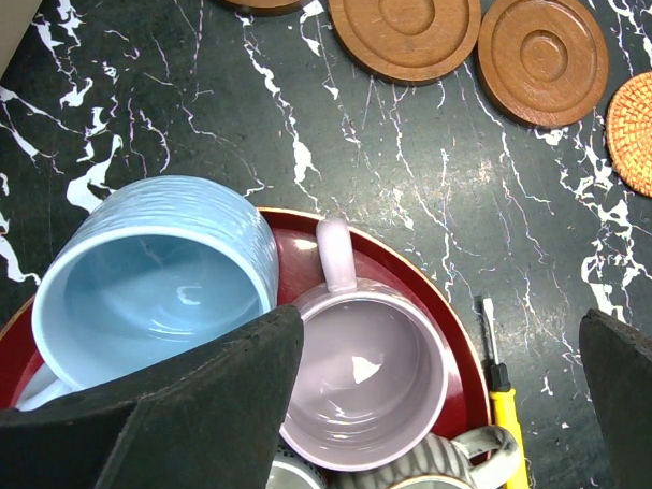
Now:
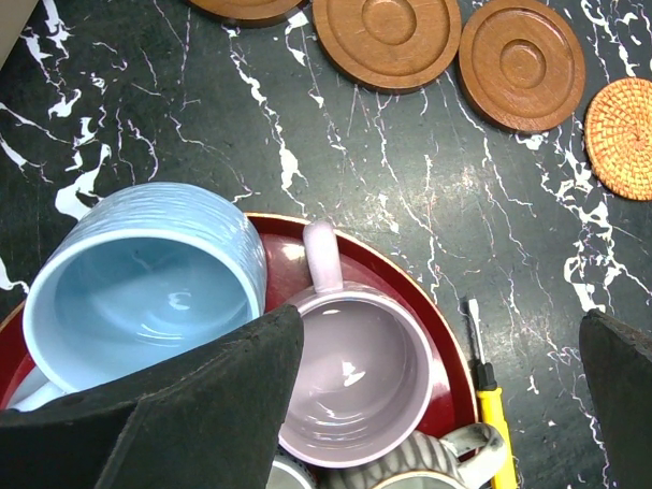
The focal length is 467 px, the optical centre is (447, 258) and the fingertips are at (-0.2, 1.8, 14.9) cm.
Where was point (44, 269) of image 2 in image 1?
[54, 265]
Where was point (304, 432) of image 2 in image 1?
[314, 432]
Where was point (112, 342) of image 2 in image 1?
[123, 337]
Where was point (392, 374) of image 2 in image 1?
[404, 373]
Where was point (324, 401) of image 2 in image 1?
[335, 399]
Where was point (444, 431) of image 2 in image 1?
[456, 432]
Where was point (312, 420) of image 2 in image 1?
[323, 419]
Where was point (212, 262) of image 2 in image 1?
[222, 259]
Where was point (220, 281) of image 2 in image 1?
[231, 276]
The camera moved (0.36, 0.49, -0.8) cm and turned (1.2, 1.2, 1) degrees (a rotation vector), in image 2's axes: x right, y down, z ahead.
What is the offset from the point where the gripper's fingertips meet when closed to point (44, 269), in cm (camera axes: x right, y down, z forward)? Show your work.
Same point in image 1: (54, 265)
Lens distortion: small
With the camera's turn undone = (54, 265) rotated by (-1.2, -1.2, -1) degrees = (37, 282)
Shift in y = 282 - 269 = 13 px
Pixels from centre = 282 - 258 = 24 px
Depth = (focal length * move down - pixels from centre * move ahead) / shift = (467 * 0.49 - 24 * (-0.8)) / 13 = (228.83 - (-19.2)) / 13 = 248.03 / 13 = 19.1 cm
Right of the camera: about -16.8 cm
Down from the camera: about 0.5 cm
From the fingertips = (right, down, depth) - fingertips = (-16.8, 0.5, 19.1) - (-0.2, 1.8, 14.9) = (-16.6, -1.3, 4.2) cm
If I closed now, would that point be between the fingertips? no
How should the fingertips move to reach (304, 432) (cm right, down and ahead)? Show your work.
Same point in image 1: (314, 432)
Lens distortion: small
With the camera's turn undone = (314, 432) rotated by (-1.2, -1.2, -1) degrees = (305, 447)
Shift in y = 447 - 432 = 15 px
Pixels from centre = 447 - 258 = 189 px
Depth = (focal length * move down - pixels from centre * move ahead) / shift = (467 * 0.49 - 189 * (-0.8)) / 15 = (228.83 - (-151.2)) / 15 = 380.03 / 15 = 25.3 cm
Right of the camera = (x - centre x) * depth / focal length = (304 - 447) * 25.3 / 467 = -7.7 cm
Down from the camera = (y - centre y) * depth / focal length = (432 - 258) * 25.3 / 467 = 9.4 cm
From the fingertips = (right, down, depth) - fingertips = (-7.7, 9.4, 25.3) - (-0.2, 1.8, 14.9) = (-7.5, 7.6, 10.4) cm
If I closed now, would that point be between the fingertips? no
